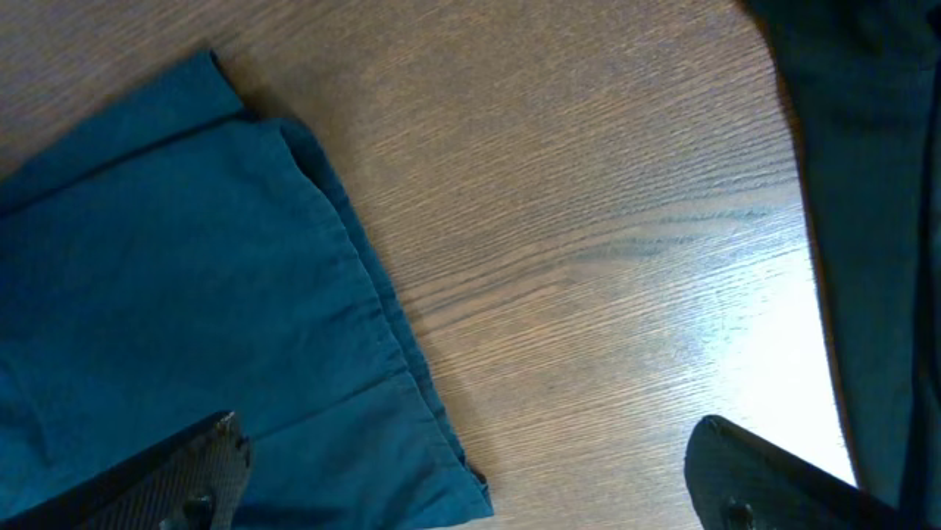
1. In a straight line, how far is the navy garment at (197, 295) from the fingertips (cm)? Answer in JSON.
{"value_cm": 25.4}
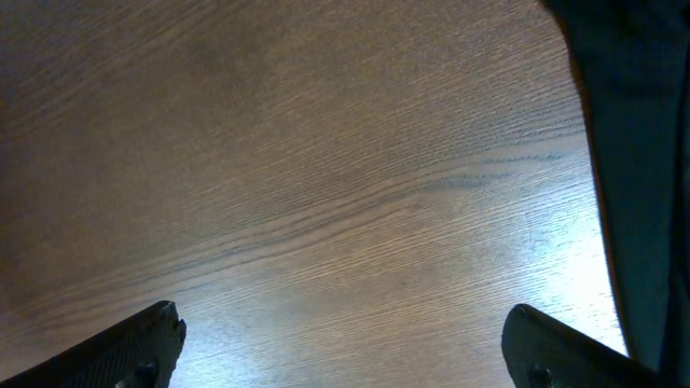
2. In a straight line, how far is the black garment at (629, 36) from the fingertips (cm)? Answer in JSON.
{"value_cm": 22.8}
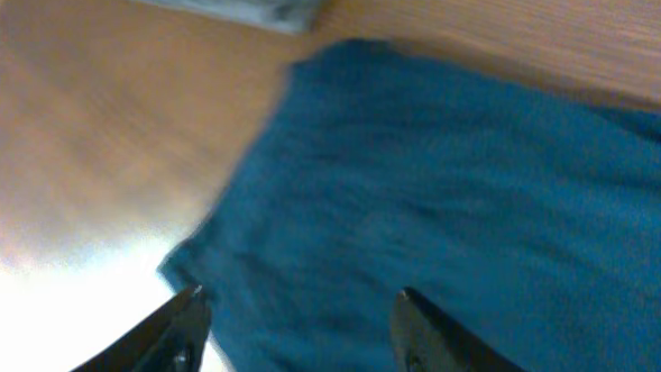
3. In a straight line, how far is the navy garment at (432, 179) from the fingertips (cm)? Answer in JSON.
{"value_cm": 14.9}
